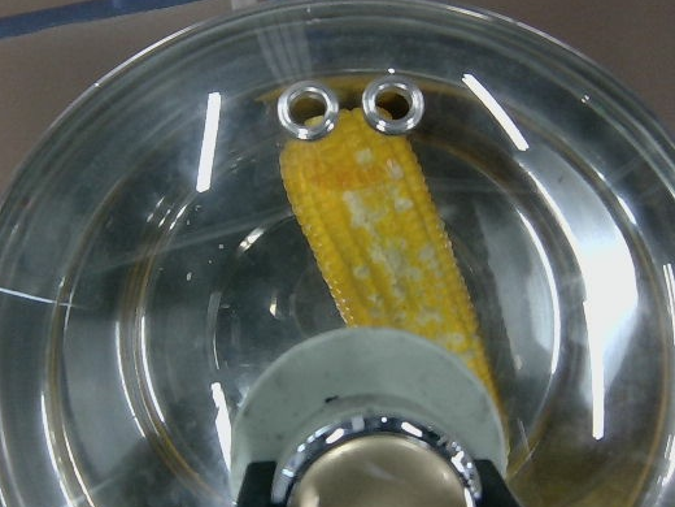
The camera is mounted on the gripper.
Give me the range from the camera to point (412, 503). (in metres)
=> I'd estimate 0.124 metres.
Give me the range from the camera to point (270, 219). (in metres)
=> I'd estimate 0.269 metres.
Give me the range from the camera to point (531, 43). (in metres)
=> I'd estimate 0.175 metres.
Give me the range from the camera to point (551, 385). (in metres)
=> I'd estimate 0.263 metres.
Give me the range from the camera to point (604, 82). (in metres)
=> I'd estimate 0.174 metres.
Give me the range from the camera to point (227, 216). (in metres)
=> I'd estimate 0.254 metres.
